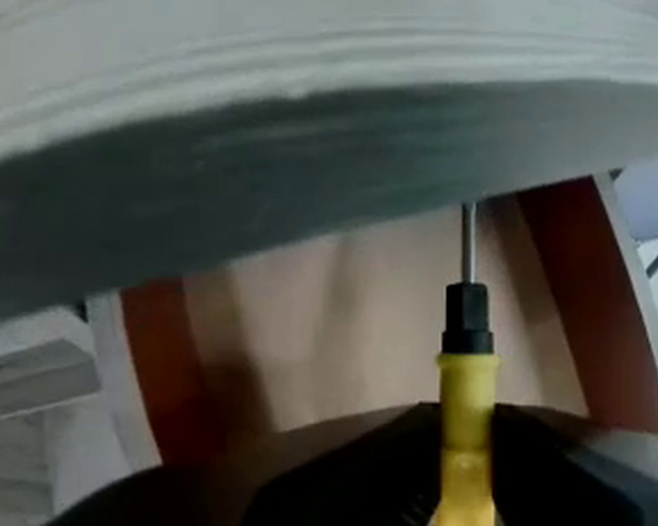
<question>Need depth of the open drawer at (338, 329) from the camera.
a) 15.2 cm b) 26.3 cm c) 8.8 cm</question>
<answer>a) 15.2 cm</answer>
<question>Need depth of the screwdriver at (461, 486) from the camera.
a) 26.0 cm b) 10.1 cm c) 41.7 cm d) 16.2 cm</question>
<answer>b) 10.1 cm</answer>
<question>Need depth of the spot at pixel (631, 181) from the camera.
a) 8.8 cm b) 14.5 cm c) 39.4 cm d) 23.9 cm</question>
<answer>c) 39.4 cm</answer>
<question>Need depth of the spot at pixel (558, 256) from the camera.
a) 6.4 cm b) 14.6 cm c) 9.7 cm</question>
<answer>b) 14.6 cm</answer>
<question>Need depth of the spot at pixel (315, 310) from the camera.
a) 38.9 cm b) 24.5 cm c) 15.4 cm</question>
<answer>c) 15.4 cm</answer>
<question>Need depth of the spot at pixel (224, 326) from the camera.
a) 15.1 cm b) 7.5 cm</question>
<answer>a) 15.1 cm</answer>
